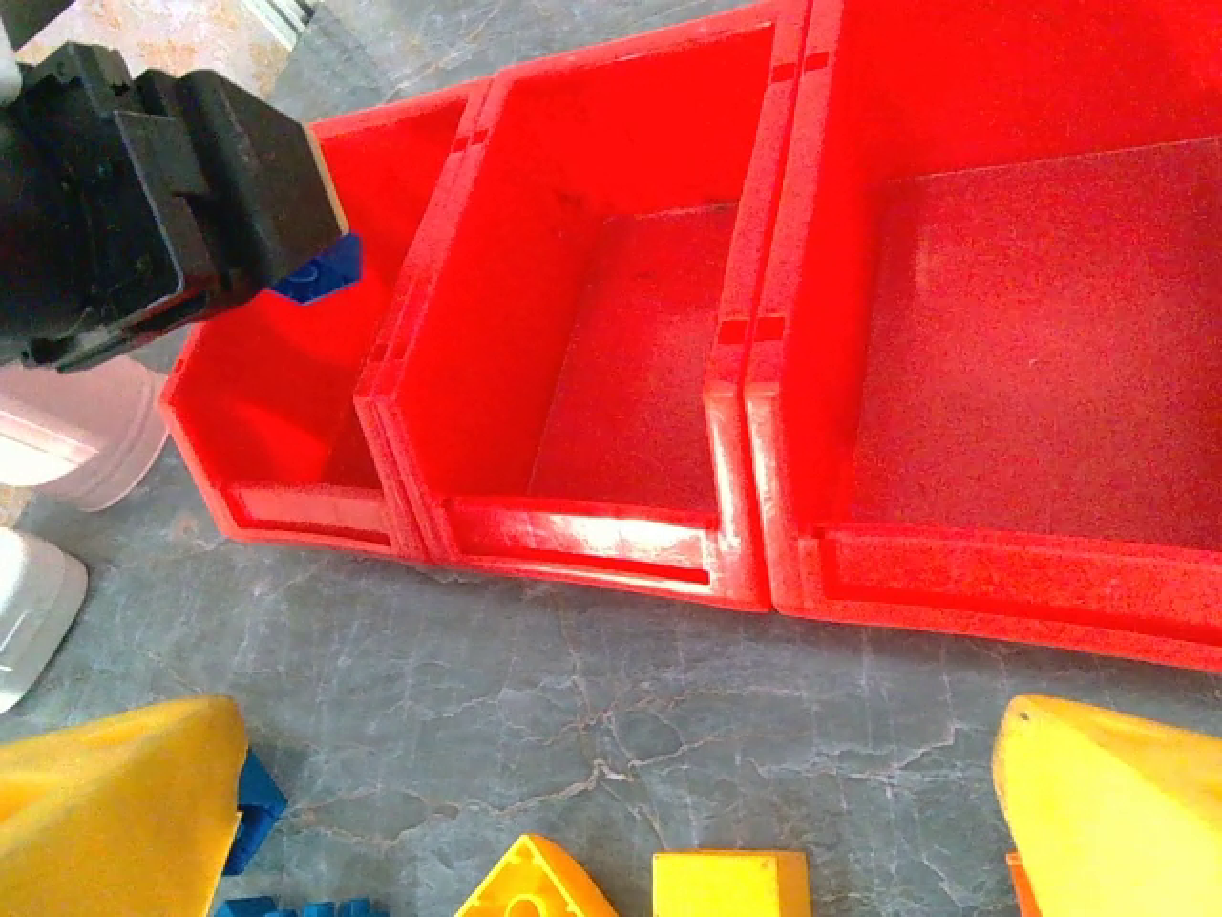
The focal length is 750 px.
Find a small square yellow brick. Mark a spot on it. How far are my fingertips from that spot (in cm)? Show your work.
Where the fingertips would meet: at (621, 733), depth ~ 9.3 cm
Small square yellow brick: at (701, 883), depth ~ 17.9 cm
Forward = object depth - fingertip depth = 17.9 - 9.3 = 8.6 cm
Right of the fingertips ~ 2.0 cm
Down from the fingertips ~ 6.9 cm
Straight-line distance = sqrt(forward**2 + right**2 + down**2) = sqrt(8.6**2 + 2.0**2 + 6.9**2) = 11.2 cm
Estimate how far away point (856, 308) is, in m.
0.234
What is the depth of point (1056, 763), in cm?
8.1
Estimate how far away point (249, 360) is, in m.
0.318
